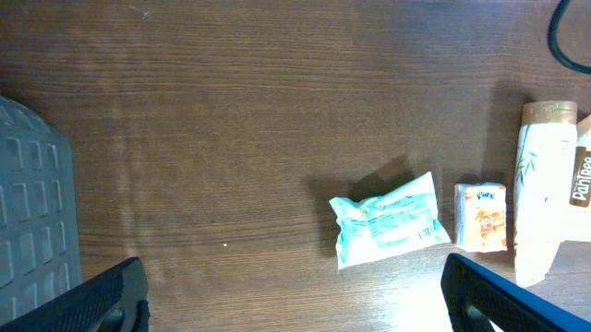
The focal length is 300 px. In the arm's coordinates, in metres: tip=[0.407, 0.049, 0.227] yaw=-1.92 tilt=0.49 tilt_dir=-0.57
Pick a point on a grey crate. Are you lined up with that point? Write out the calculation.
Grey crate: at (40, 252)
Where the gripper would land: (270, 201)
Gap right in the picture ≈ -0.181 m
Gap up in the picture ≈ -0.031 m
Picture right, in the arm's axes = (cos(yaw), sin(yaw)) = (cos(-1.92), sin(-1.92)) = (-0.342, -0.940)
Picture up, in the arm's axes = (-sin(yaw), cos(yaw)) = (0.940, -0.342)
Move = gap right * picture right + gap up * picture up = -0.181 * (-0.342, -0.940) + (-0.031) * (0.940, -0.342) = (0.033, 0.181) m
Target = tip + move = (0.407, 0.049) + (0.033, 0.181) = (0.440, 0.230) m
Length of the move = sqrt(0.033^2 + 0.181^2) = 0.184 m
Lined up (within 0.02 m)? 0.184 >= 0.02, so no
